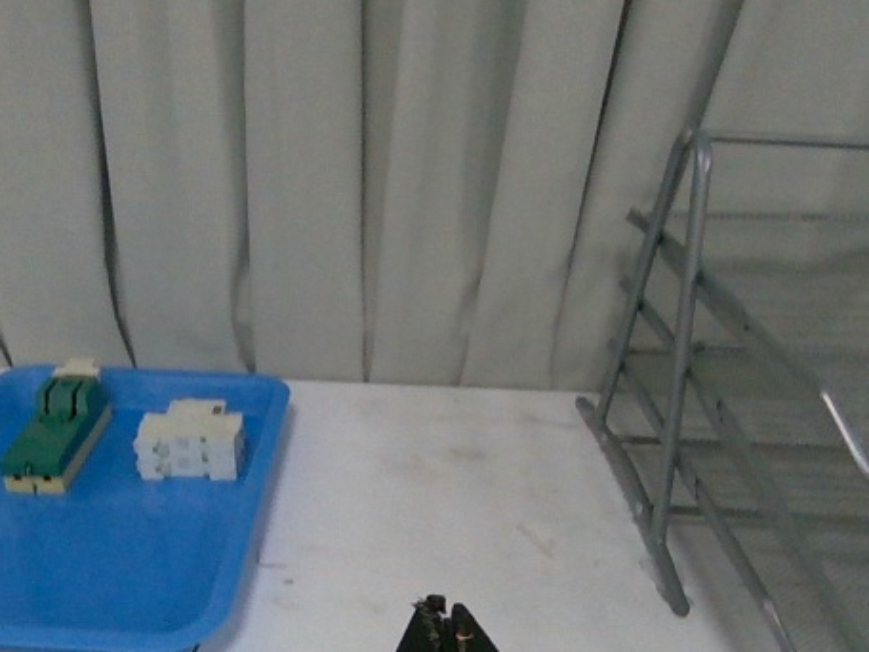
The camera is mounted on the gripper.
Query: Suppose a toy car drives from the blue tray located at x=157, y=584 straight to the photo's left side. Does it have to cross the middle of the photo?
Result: no
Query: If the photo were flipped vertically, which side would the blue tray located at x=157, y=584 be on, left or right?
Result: left
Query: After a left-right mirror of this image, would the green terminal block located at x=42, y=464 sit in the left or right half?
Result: right
